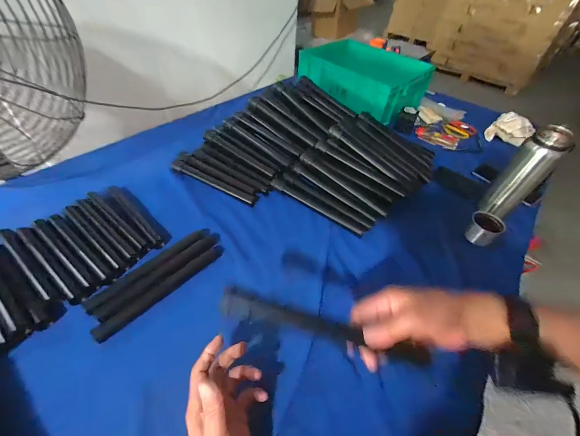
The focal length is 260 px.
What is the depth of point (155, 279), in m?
0.47
